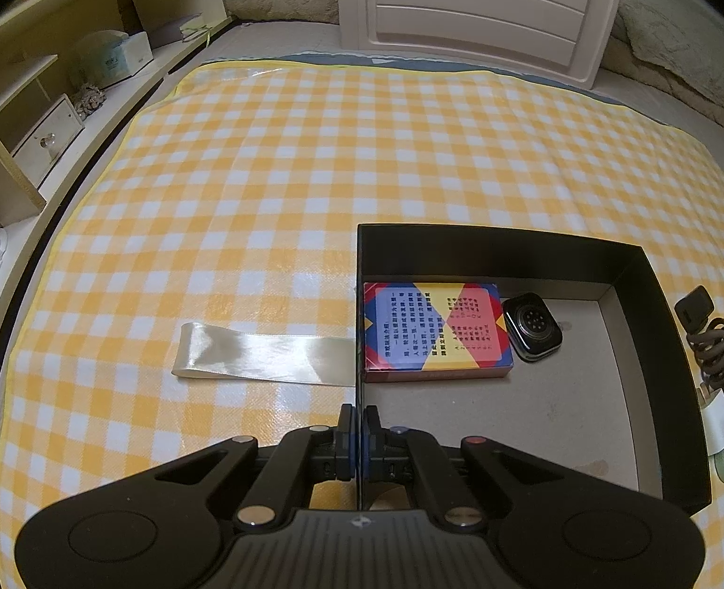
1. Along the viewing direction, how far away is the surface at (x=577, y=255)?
About 19.9 centimeters.
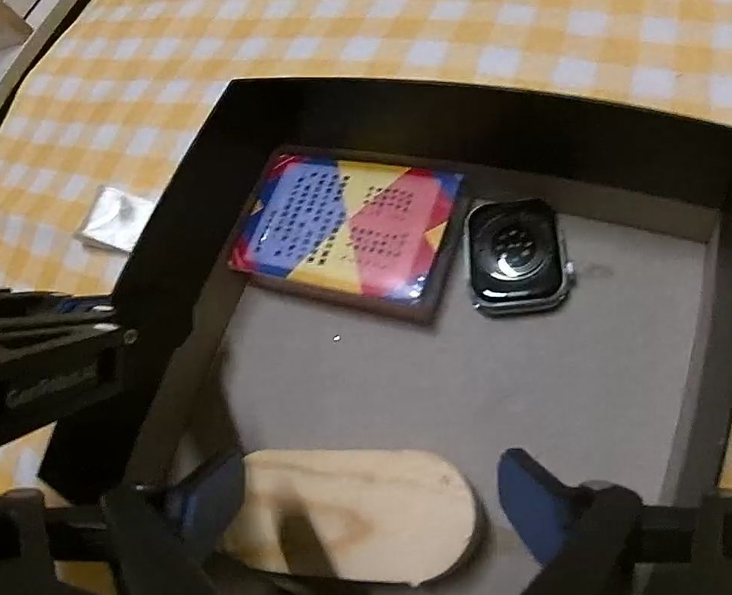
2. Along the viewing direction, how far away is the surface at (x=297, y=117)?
About 23.2 centimeters.
